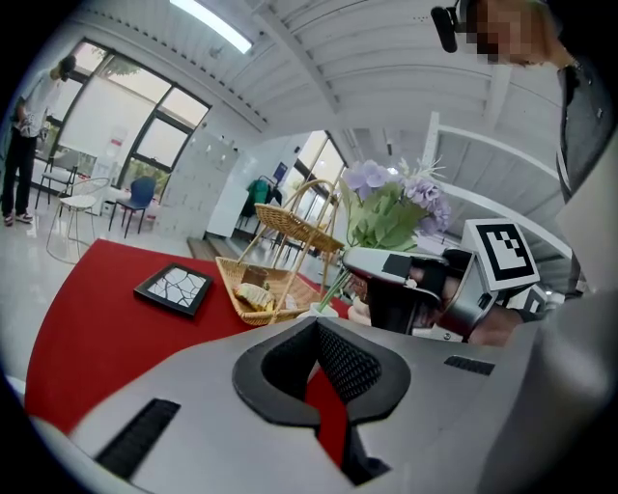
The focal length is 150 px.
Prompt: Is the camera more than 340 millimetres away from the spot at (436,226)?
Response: Nope

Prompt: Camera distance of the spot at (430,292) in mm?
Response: 98

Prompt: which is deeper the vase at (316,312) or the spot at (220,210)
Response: spot at (220,210)

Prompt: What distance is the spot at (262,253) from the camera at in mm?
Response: 3445

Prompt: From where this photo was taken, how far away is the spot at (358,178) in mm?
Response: 162

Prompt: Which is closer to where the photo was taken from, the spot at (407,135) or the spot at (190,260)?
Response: spot at (190,260)

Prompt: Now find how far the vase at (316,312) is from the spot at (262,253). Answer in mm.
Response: 3511

